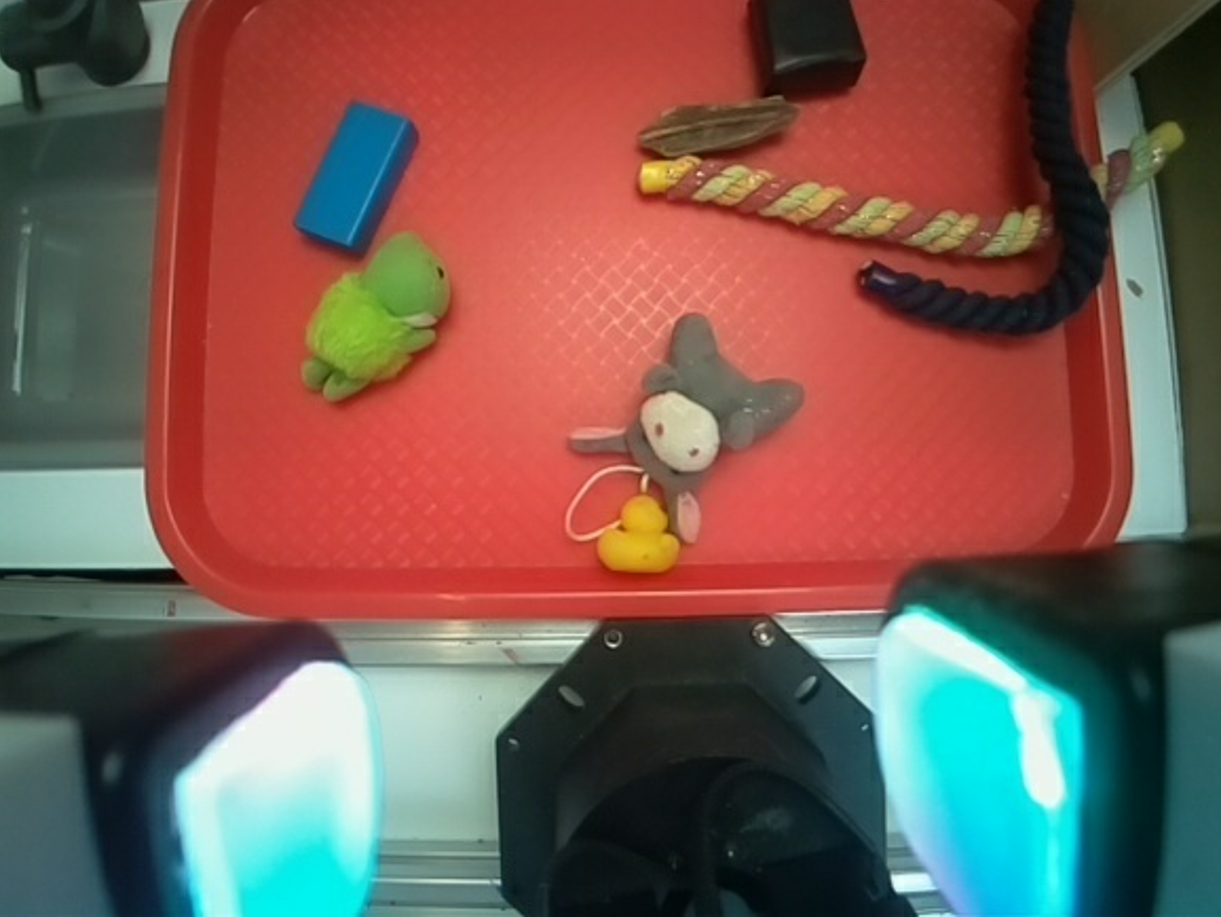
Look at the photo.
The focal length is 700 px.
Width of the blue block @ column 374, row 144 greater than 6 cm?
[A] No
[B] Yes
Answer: A
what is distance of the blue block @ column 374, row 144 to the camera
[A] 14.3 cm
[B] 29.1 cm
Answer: B
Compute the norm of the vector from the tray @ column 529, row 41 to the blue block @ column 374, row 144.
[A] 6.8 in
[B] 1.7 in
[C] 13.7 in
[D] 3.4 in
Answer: D
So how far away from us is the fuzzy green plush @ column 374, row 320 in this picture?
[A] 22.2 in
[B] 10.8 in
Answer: B
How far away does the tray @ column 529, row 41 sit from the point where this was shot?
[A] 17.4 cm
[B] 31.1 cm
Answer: B
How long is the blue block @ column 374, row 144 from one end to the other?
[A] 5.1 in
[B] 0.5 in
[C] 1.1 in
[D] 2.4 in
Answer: D
